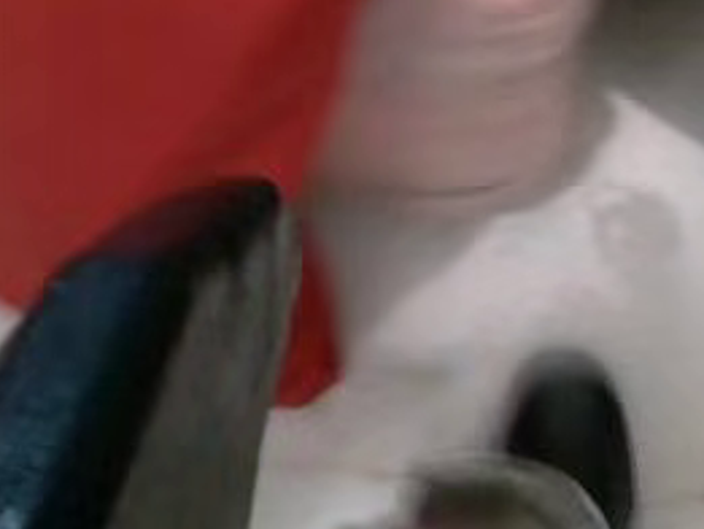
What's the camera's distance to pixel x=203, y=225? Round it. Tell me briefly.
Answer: Approximately 0.08 metres.
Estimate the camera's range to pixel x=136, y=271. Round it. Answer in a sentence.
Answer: It's about 0.07 metres away.
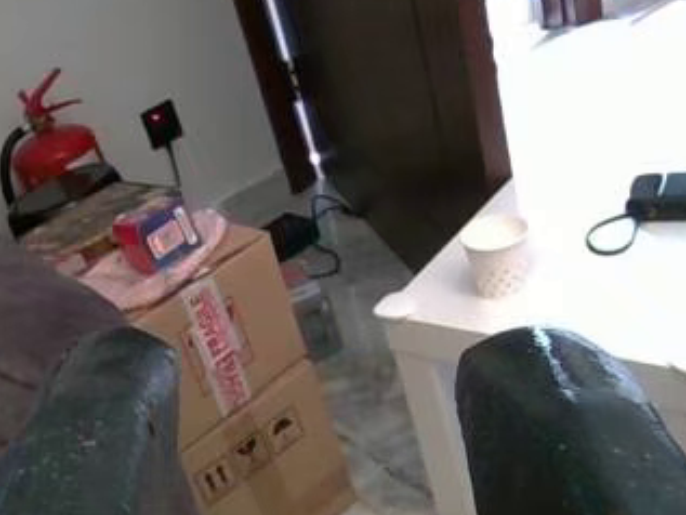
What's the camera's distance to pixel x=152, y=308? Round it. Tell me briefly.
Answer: Approximately 0.92 metres.
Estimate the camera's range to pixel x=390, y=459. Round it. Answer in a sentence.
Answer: It's about 1.22 metres away.
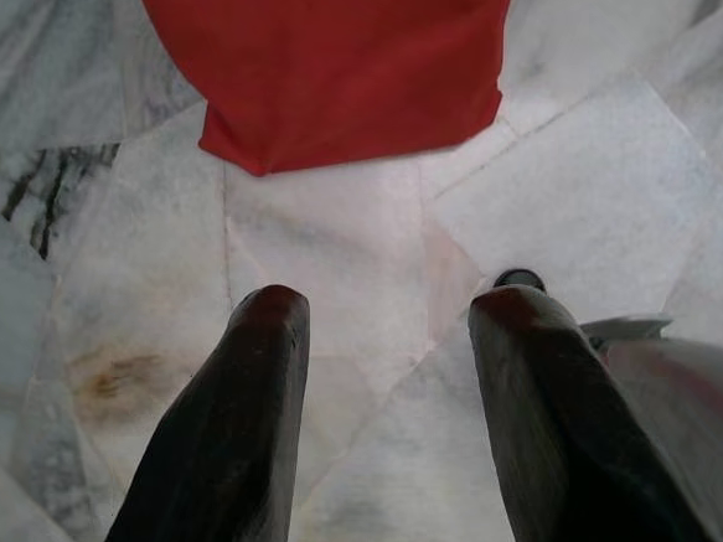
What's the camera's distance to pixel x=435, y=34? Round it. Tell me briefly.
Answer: Approximately 0.42 metres.
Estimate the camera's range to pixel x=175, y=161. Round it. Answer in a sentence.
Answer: It's about 0.67 metres away.
